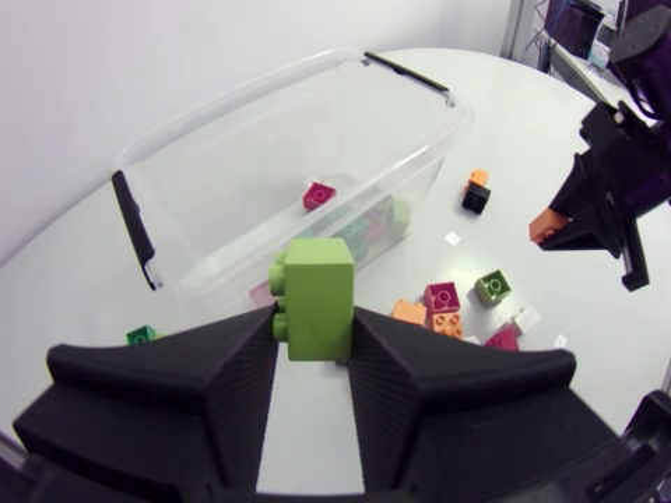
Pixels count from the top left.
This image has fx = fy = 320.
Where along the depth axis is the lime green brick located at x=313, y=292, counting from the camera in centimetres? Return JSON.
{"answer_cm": 9.3}

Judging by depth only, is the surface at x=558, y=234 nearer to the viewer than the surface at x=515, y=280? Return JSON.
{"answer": true}

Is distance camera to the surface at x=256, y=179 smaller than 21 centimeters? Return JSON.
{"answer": false}

